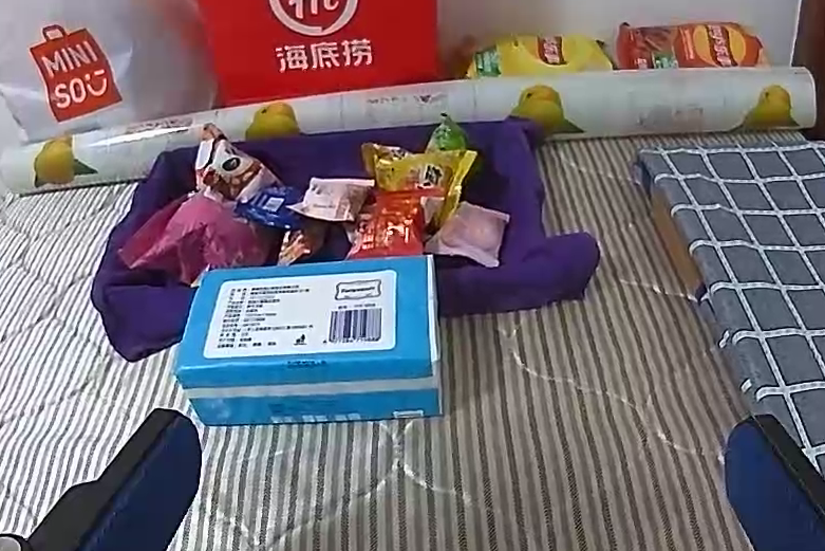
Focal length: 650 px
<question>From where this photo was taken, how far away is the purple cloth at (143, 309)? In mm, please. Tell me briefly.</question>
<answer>In this image, the depth of the purple cloth at (143, 309) is roughly 423 millimetres.</answer>
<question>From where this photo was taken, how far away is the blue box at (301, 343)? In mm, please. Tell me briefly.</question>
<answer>In this image, the depth of the blue box at (301, 343) is roughly 358 millimetres.</answer>
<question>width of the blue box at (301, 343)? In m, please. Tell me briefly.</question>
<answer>Side to side, the width of the blue box at (301, 343) is about 0.10 metres.</answer>
